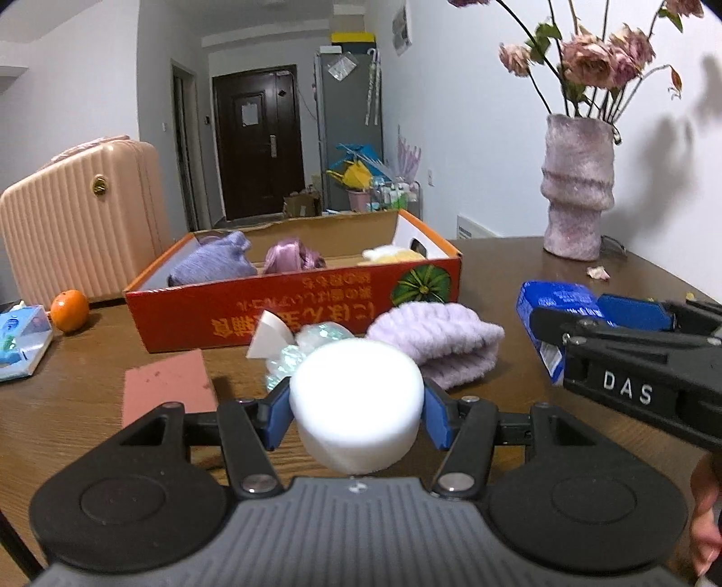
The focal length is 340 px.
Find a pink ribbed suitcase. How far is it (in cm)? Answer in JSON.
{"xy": [81, 217], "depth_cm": 34.5}
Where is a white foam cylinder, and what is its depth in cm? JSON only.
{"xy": [357, 398], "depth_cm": 12.4}
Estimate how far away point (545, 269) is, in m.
0.452
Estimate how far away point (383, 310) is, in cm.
31.4
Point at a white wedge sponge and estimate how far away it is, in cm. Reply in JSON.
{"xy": [269, 337], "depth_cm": 28.7}
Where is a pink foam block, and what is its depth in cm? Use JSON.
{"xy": [169, 389], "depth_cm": 20.6}
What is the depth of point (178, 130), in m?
2.941
